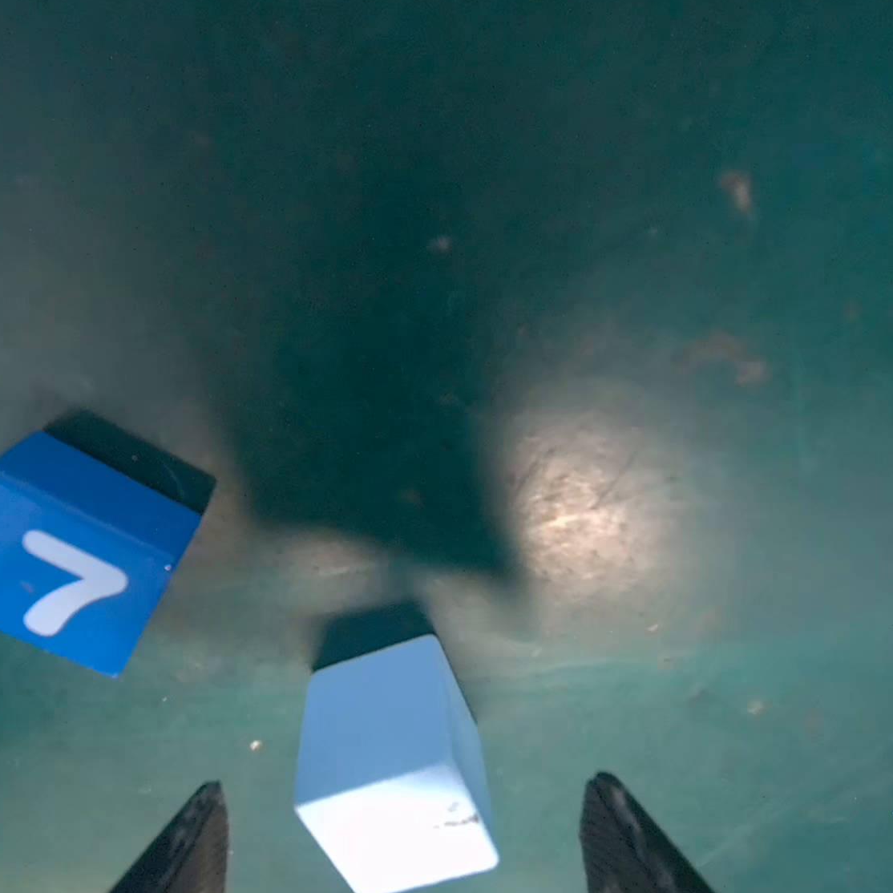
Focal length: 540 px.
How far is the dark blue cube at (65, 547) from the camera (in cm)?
8.7
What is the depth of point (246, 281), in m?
0.08
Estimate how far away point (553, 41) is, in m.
0.07
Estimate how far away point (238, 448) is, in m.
0.09
